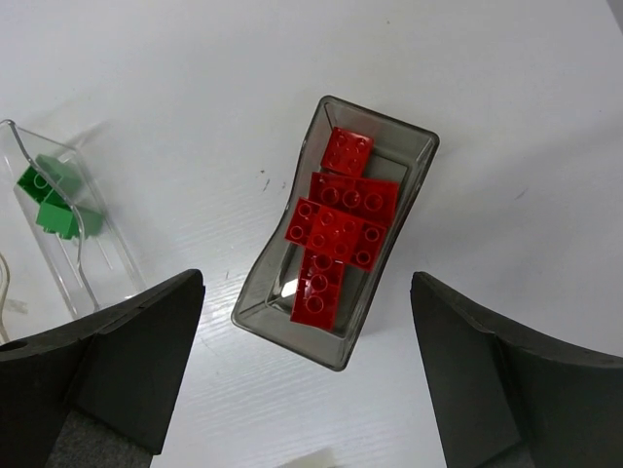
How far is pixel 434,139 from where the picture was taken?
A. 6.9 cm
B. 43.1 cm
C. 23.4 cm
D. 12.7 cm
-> C
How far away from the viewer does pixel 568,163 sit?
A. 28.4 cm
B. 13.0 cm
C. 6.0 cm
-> A
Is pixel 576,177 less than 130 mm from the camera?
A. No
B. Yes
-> A
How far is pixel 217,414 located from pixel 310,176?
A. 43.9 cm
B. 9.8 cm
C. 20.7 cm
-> C
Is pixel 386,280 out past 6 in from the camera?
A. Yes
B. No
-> A
